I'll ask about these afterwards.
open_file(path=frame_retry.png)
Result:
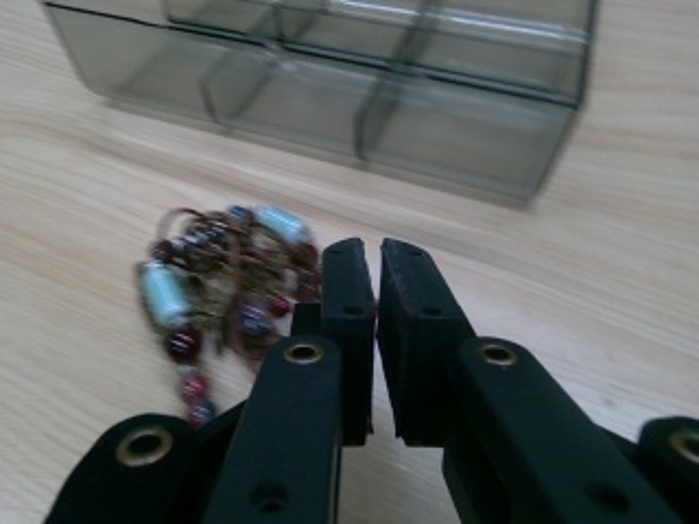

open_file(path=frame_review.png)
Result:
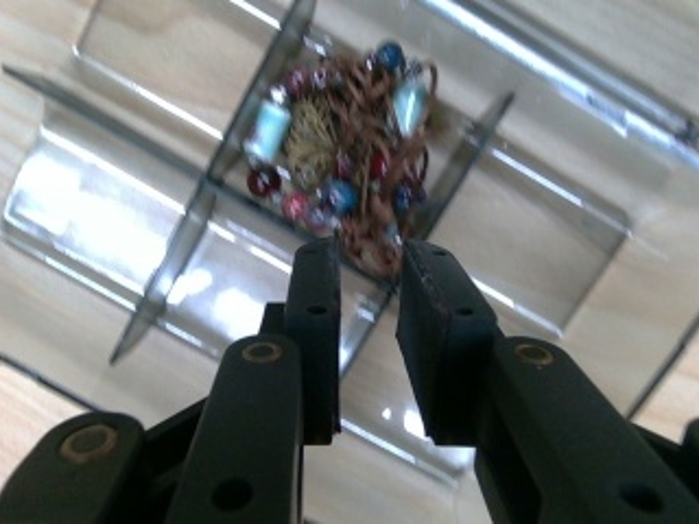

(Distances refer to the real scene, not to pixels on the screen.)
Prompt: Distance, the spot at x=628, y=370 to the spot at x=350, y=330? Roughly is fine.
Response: about 9 cm

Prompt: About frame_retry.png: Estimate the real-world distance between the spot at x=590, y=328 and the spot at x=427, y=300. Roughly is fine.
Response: about 8 cm

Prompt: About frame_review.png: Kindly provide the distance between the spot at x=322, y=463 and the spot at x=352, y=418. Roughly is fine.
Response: about 2 cm

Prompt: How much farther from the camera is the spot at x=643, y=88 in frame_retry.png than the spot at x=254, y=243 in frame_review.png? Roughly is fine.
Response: 5 cm

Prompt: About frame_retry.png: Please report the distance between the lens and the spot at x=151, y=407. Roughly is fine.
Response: about 12 cm

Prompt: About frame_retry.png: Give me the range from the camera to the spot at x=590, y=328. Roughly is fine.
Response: about 14 cm

